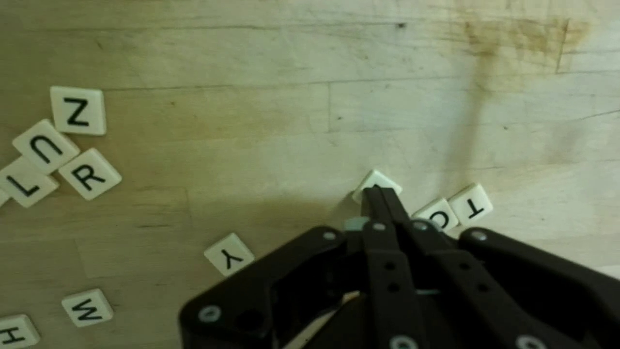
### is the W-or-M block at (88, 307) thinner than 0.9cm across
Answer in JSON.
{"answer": false}

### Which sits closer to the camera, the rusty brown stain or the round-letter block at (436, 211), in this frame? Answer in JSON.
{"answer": "rusty brown stain"}

